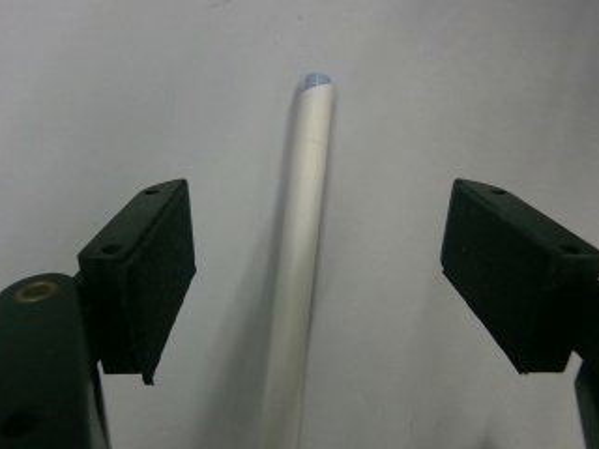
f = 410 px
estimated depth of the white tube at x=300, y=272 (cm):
14.8
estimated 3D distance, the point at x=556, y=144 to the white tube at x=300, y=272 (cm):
12.7
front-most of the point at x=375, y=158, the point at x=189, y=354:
point at x=189, y=354
